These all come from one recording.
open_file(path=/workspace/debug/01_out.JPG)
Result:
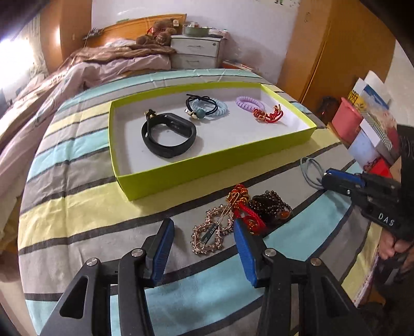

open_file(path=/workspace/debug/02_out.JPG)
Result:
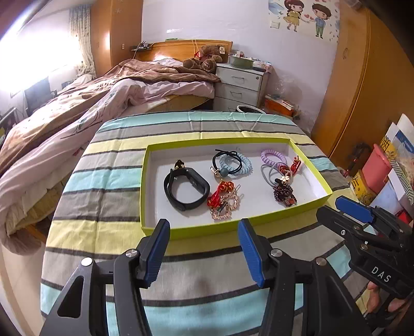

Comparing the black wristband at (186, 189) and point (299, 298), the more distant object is the black wristband at (186, 189).
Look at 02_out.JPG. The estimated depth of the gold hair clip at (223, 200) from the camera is 210 millimeters.
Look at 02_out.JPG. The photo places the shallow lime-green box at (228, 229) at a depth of 174 millimeters.
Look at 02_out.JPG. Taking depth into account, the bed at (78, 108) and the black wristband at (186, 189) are 829 millimeters apart.
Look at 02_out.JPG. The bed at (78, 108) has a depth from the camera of 569 millimeters.
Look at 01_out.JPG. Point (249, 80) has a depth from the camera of 358 millimeters.
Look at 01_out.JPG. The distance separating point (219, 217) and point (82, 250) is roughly 126 millimeters.
